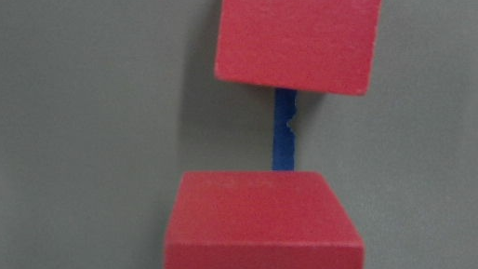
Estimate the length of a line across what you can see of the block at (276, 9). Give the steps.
Real size ≈ 5.1 cm
Endpoints: (222, 2), (376, 22)
Size in pixels = √((376 − 222)² + (22 − 2)²) = 155 px
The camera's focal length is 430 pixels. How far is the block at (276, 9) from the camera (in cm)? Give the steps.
Depth = focal length × real size ÷ size in pixels = 430 × 5.1 ÷ 155 = 14.1 cm
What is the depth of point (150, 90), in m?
0.195
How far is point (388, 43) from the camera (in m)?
0.188
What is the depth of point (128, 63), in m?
0.194
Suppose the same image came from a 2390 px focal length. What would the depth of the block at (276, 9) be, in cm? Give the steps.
Depth = focal length × real size ÷ size in pixels = 2390 × 5.1 ÷ 155 = 78.6 cm
